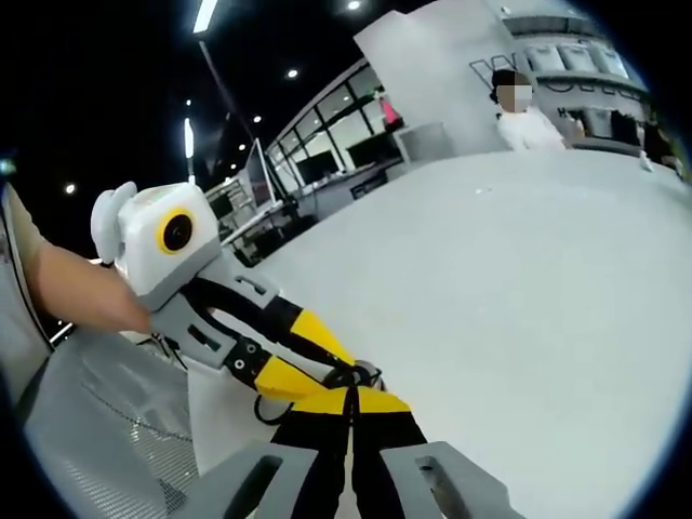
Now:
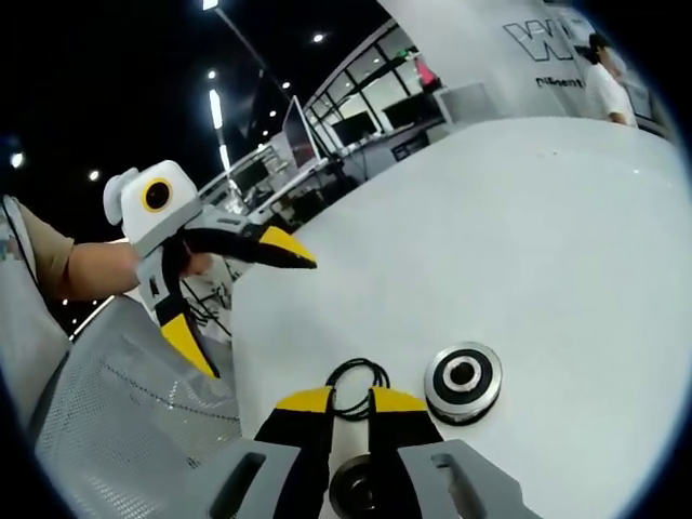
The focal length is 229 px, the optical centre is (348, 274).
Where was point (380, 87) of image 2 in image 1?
[345, 125]
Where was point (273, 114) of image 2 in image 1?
[242, 147]
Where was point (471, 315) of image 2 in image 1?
[373, 341]
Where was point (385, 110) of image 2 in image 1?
[349, 149]
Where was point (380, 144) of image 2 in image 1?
[340, 183]
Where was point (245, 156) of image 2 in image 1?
[213, 188]
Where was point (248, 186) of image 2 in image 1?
hidden
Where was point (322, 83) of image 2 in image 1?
[292, 120]
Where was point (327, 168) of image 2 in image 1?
[282, 209]
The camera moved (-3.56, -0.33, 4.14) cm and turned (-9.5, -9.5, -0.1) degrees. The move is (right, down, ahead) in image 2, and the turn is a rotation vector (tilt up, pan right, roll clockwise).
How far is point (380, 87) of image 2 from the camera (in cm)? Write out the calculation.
Match in image 1: (345, 125)
Lens distortion: too large to triangulate
Depth by eye ≈ 258.2 cm
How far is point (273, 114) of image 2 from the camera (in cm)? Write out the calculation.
Match in image 1: (242, 147)
Lens distortion: too large to triangulate
Depth by eye ≈ 346.6 cm
